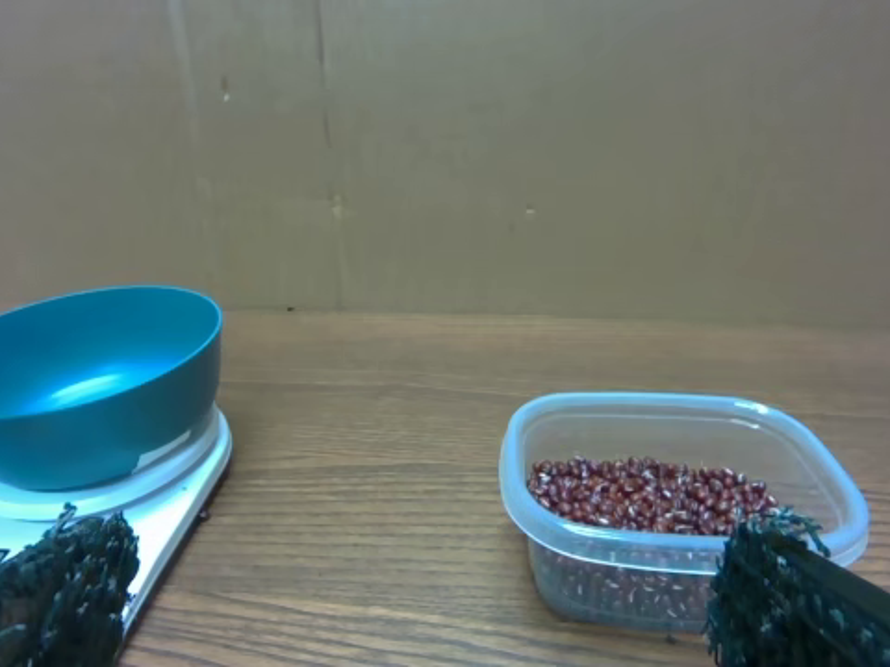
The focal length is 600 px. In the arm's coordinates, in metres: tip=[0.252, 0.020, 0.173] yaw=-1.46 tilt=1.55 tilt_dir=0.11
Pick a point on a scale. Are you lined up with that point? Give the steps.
Scale: at (178, 491)
Going straight down, the gripper lands: below the image
Offset right in the image ≈ -0.153 m
Offset up in the image ≈ 0.204 m
Image right, in the arm's axes = (cos(yaw), sin(yaw)) = (cos(-1.46), sin(-1.46)) = (0.111, -0.994)
Image up, in the arm's axes = (-sin(yaw), cos(yaw)) = (0.994, 0.111)
Move = offset right · image right + offset up · image up = -0.153 · (0.111, -0.994) + 0.204 · (0.994, 0.111) = (0.186, 0.175) m
Goal = tip + move = (0.252, 0.020) + (0.186, 0.175) = (0.438, 0.195) m
Length of the move = √(0.186² + 0.175²) = 0.255 m
Lined up (within 0.02 m)? 0.255 ≥ 0.02, so no
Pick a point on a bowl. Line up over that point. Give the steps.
Bowl: at (63, 386)
Going straight down, the gripper lands: below the image
Offset right in the image ≈ -0.261 m
Offset up in the image ≈ 0.286 m
Image right, in the arm's axes = (cos(yaw), sin(yaw)) = (cos(-1.46), sin(-1.46)) = (0.111, -0.994)
Image up, in the arm's axes = (-sin(yaw), cos(yaw)) = (0.994, 0.111)
Move = offset right · image right + offset up · image up = -0.261 · (0.111, -0.994) + 0.286 · (0.994, 0.111) = (0.255, 0.291) m
Goal = tip + move = (0.252, 0.020) + (0.255, 0.291) = (0.507, 0.311) m
Length of the move = √(0.255² + 0.291²) = 0.387 m
Lined up already (within 0.02 m)? 0.387 ≥ 0.02, so no
